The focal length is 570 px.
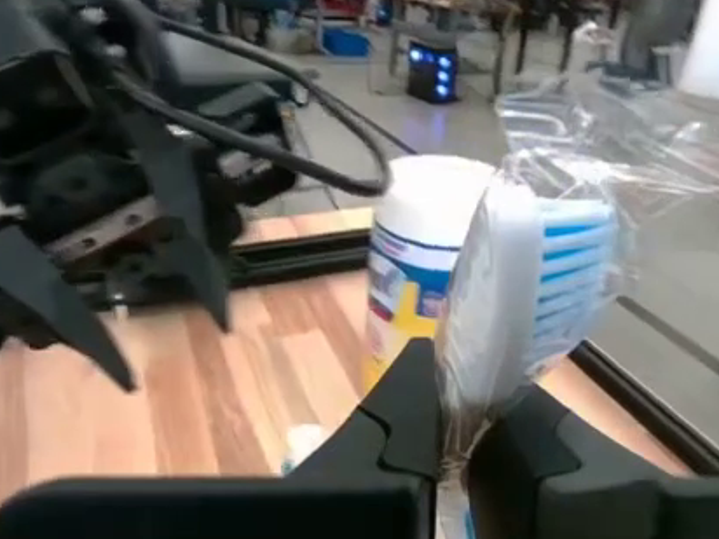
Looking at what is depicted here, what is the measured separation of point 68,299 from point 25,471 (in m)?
0.297

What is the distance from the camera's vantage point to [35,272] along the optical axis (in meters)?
0.217

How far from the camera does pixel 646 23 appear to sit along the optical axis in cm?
400.0

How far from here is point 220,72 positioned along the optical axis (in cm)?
108.9

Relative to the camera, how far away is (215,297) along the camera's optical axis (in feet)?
0.716

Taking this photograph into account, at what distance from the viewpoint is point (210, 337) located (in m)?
0.590

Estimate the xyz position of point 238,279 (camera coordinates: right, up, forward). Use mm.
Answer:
(-140, -12, 671)

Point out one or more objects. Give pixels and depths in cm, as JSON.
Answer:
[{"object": "wrapped blue toothbrush", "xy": [543, 264], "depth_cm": 7.1}]

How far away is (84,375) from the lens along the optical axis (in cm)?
53.4

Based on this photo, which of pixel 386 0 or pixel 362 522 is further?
pixel 386 0

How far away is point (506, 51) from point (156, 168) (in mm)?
5604

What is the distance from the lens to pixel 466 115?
4.793 m

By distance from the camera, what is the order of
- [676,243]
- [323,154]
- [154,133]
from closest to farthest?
[154,133] < [676,243] < [323,154]

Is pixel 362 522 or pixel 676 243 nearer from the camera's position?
pixel 362 522

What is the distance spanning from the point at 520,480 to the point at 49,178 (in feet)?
0.772

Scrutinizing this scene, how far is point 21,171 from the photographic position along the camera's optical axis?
23.5 cm

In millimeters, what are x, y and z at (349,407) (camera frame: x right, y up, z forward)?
(-8, -123, 509)

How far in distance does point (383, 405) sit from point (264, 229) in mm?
728
